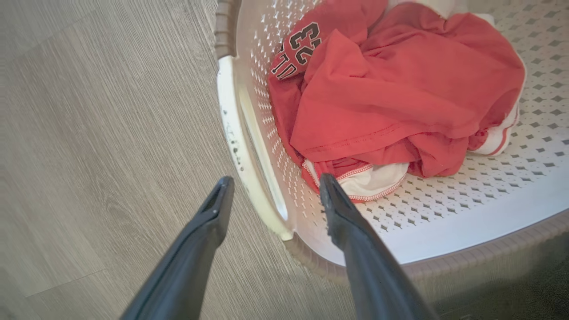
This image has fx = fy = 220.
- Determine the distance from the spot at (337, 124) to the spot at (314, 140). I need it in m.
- That's roughly 0.028 m.
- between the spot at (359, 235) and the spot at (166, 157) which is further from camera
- The spot at (166, 157), it's more distant.
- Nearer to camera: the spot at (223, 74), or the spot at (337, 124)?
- The spot at (223, 74) is nearer.
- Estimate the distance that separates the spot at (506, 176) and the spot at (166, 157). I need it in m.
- Looks like 0.374 m.
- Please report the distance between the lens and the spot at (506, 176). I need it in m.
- Depth: 0.187 m.
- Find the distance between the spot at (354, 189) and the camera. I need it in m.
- About 0.233 m from the camera.
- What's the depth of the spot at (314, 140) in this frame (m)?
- The camera is 0.224 m from the spot at (314, 140).
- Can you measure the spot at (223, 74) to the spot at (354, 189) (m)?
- That's roughly 0.177 m.
